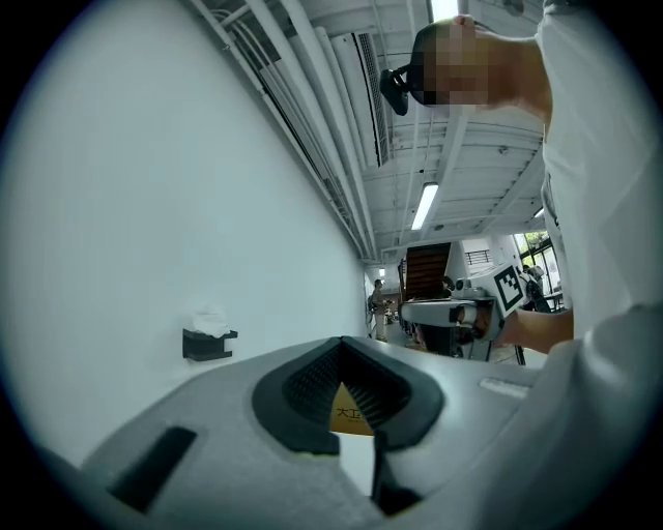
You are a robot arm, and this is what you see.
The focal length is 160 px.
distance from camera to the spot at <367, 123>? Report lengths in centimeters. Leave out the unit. 115.7
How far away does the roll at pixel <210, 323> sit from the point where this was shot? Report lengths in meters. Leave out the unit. 0.420
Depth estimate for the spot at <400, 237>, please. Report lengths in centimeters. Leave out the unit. 334.1
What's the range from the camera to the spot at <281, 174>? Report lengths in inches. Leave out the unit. 43.2
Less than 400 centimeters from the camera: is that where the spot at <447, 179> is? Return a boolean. true
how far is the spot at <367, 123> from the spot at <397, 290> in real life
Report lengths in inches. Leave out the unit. 179.1
